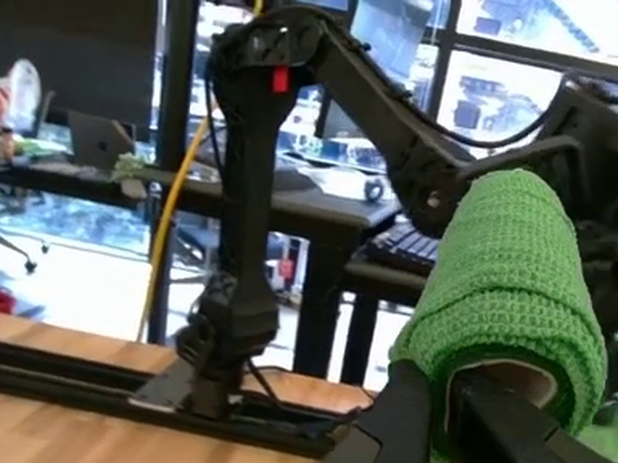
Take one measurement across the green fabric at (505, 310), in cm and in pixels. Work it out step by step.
Physical size ≈ 4.0 cm
Endpoints: (398, 339), (586, 290)
Size in pixels = sqrt((586 - 398)^2 + (339 - 290)^2) = 194 px
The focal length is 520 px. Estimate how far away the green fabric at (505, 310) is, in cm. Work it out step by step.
Distance = focal length * physical size / size in pixels = 520 * 4.0 / 194 = 10.7 cm
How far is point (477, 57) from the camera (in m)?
3.044
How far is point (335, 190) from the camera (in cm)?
105.5
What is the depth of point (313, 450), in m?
0.562
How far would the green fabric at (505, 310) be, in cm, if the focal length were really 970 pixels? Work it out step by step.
Distance = focal length * physical size / size in pixels = 970 * 4.0 / 194 = 20.0 cm
